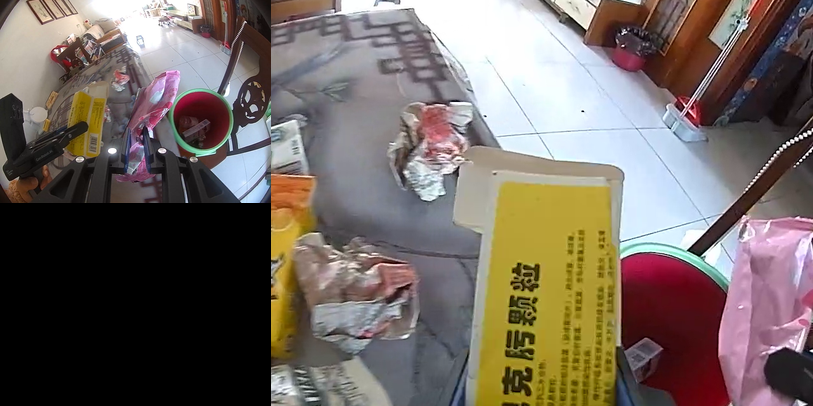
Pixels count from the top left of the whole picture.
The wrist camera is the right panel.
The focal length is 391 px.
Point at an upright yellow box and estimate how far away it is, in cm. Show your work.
Position in the image: (546, 357)
Opposite edges: (469, 351), (614, 354)
Size in the image = √((614 − 469)² + (354 − 351)²) = 145 px
Real size ≈ 3.9 cm
Depth = focal length × real size ÷ size in the image = 391 × 3.9 ÷ 145 = 10.5 cm
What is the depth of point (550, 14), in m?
2.471
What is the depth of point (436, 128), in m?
0.302
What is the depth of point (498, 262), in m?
0.108
